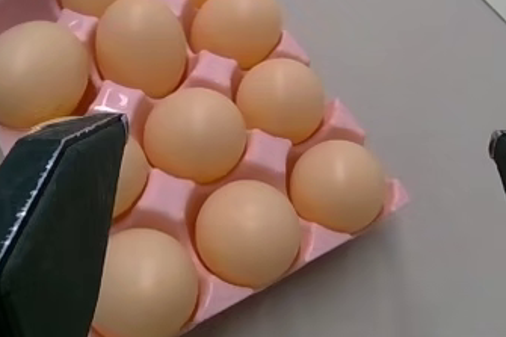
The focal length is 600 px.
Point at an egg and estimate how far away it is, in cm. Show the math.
Pixel: (141, 40)
Edge pixels: (99, 25), (186, 59)
Size in pixels = sqrt((186 - 99)**2 + (59 - 25)**2) = 93 px
Physical size ~ 4.1 cm
Distance from the camera = focal length * physical size / size in pixels = 600 * 4.1 / 93 = 26.5 cm
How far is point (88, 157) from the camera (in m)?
0.081
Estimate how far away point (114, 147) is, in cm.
9.5
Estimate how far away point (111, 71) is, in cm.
26.1
